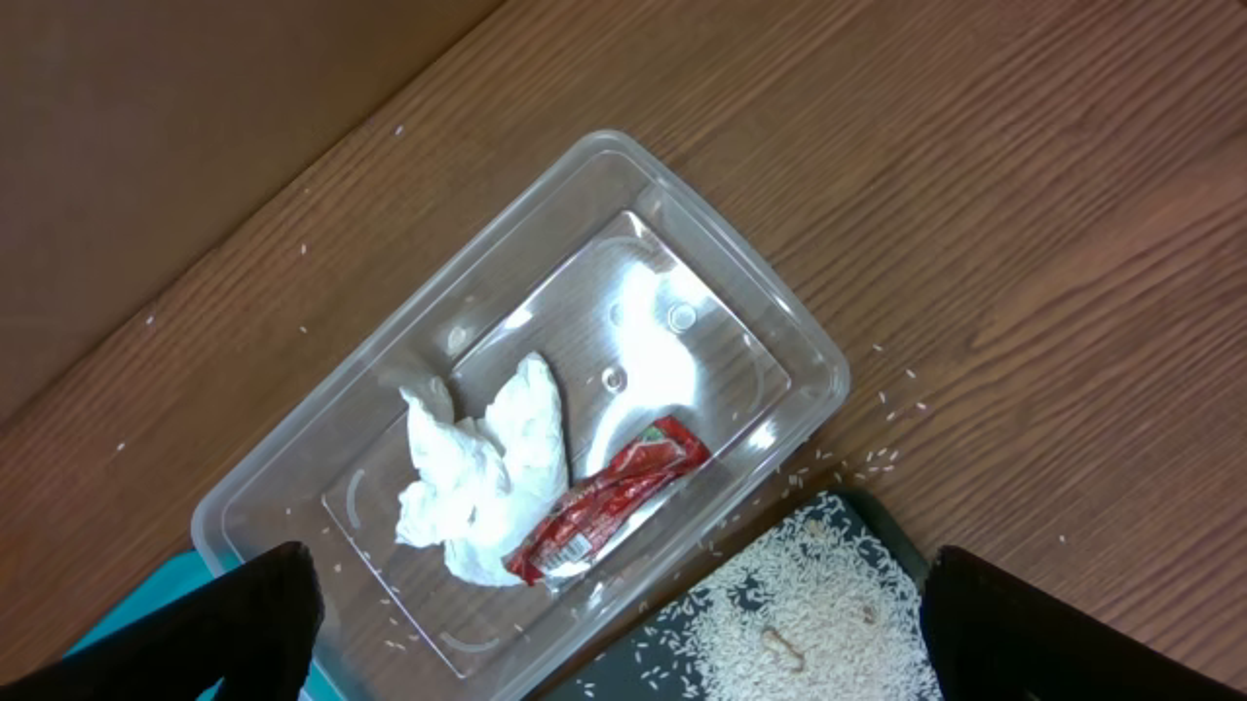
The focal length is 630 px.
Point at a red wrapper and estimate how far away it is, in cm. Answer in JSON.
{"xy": [665, 454], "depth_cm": 38.8}
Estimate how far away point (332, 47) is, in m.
0.381
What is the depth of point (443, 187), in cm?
44.4
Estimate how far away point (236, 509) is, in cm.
34.7
